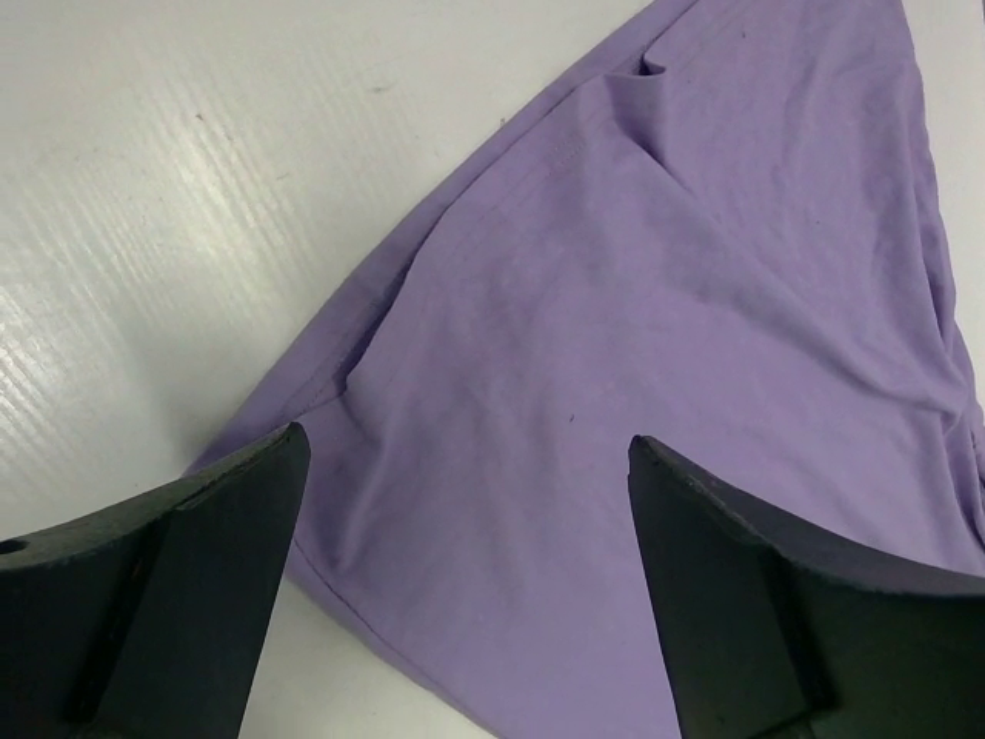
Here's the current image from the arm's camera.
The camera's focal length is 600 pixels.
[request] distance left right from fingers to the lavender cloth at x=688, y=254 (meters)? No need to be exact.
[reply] About 0.10 m to the right, I think.
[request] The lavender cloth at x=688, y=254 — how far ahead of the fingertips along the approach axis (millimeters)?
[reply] The lavender cloth at x=688, y=254: 154 mm.
